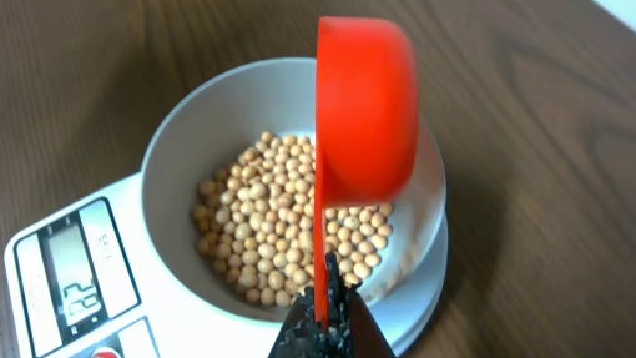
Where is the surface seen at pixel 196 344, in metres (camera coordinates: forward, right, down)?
(0.185, -0.056, 0.077)

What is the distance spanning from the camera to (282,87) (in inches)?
7.73

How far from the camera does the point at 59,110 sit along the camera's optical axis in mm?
283

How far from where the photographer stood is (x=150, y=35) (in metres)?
0.32

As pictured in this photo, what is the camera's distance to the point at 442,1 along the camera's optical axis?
0.34 meters

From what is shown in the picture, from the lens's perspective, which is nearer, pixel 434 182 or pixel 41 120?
pixel 434 182

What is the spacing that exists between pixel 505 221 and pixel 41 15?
1.274 feet

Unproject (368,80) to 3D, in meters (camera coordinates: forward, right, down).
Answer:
(0.106, 0.013, -0.026)

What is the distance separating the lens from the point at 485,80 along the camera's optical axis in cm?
29.9

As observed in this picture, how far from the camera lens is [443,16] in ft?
1.09

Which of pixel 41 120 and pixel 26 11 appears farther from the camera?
pixel 26 11

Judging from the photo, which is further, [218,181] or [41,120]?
[41,120]

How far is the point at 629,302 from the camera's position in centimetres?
21.9

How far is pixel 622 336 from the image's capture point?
0.21 m

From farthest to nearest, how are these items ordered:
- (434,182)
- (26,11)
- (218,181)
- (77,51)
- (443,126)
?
1. (26,11)
2. (77,51)
3. (443,126)
4. (218,181)
5. (434,182)

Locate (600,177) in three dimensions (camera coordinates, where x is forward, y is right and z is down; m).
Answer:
(0.259, 0.181, -0.001)

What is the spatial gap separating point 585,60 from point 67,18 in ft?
1.36

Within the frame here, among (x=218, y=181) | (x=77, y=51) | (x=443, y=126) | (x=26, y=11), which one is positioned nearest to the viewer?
(x=218, y=181)

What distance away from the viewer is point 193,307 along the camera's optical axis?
192 millimetres

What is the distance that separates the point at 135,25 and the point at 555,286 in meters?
0.35

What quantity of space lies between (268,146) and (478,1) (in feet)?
0.81

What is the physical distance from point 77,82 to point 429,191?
10.63 inches
